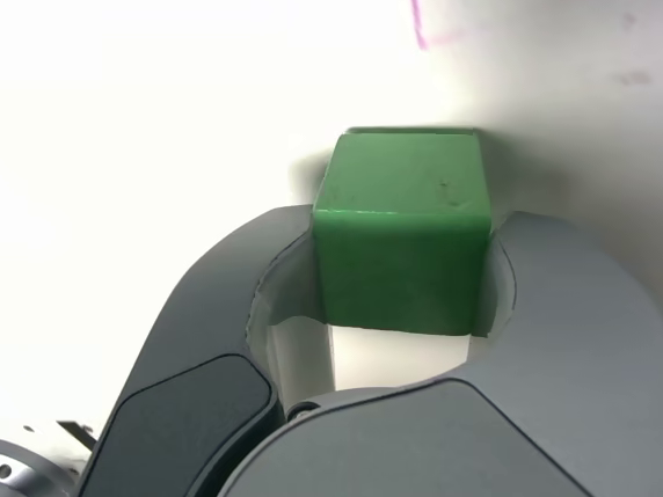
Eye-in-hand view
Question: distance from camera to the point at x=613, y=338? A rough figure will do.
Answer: roughly 0.07 meters

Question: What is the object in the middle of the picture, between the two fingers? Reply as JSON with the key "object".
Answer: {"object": "green block"}

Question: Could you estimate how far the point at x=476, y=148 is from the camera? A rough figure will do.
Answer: roughly 0.12 meters

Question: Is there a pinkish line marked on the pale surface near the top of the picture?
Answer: Yes, there is.

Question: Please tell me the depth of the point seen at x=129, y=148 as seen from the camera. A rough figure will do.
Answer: roughly 0.16 meters

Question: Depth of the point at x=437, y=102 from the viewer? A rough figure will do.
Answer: roughly 0.13 meters

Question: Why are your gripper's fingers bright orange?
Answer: The gripper's fingers aren't orange; they are grey.

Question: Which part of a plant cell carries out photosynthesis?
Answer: The chloroplast.

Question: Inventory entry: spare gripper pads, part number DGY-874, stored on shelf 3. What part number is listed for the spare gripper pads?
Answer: The spare gripper pads are listed under part number DGY-874.

